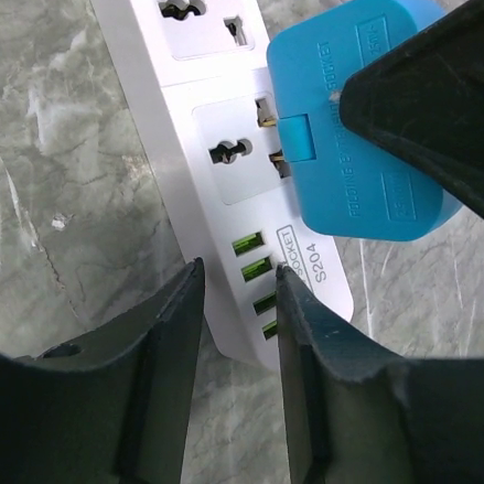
What is the lateral distance, with direction, from the gripper tips to the blue plug?
(a) 0.035 m left (b) 0.035 m right

(b) 0.035 m right

On which side, left or right, of the fingers is the white power strip?
(a) right (b) left

(b) left

Tell me the distance from the viewpoint to the white power strip.
(a) 0.211 m (b) 0.095 m (c) 0.142 m (d) 0.064 m

(c) 0.142 m

How far from the camera would you say the blue plug is?
(a) 0.470 m (b) 0.918 m (c) 0.123 m (d) 0.241 m

(c) 0.123 m

